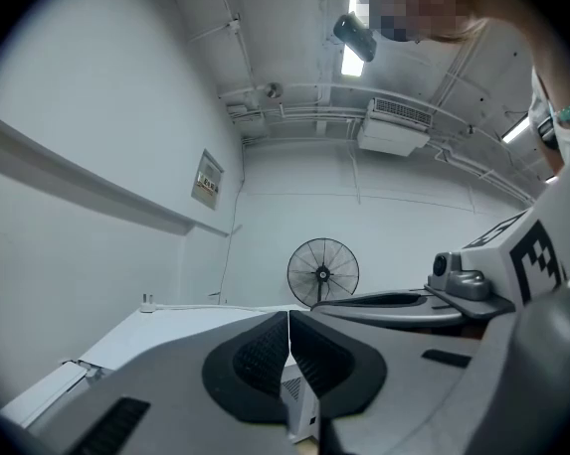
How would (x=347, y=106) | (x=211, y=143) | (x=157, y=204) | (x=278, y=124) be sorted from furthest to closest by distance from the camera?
(x=278, y=124), (x=347, y=106), (x=211, y=143), (x=157, y=204)

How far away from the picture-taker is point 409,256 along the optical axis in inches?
68.14

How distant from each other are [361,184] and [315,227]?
3.197 feet

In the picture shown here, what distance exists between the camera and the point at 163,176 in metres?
0.93

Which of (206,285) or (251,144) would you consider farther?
(251,144)

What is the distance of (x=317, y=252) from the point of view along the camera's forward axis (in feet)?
5.52

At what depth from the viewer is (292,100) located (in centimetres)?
170.1

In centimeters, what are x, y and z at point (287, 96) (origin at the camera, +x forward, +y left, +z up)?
(164.5, -3.8, 173.7)

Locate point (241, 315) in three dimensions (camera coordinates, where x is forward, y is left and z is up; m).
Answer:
(0.326, 0.108, -0.216)

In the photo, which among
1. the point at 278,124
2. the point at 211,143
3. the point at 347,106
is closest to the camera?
the point at 211,143

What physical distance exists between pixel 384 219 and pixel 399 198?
1.539ft

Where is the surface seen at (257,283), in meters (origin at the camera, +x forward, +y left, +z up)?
(1.846, 0.362, -0.728)

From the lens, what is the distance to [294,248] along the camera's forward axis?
6.328ft

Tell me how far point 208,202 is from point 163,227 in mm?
577

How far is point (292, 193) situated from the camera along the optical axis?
213.6 cm

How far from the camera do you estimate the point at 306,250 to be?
5.560ft

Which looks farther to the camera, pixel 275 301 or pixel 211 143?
pixel 275 301

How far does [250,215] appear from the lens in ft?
6.96

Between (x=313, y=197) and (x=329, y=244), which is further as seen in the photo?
(x=313, y=197)

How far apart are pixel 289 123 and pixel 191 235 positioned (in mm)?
2176

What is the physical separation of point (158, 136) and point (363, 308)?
1.42 m

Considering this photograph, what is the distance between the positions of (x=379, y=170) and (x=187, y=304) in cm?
311.3

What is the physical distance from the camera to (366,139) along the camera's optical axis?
1.85m
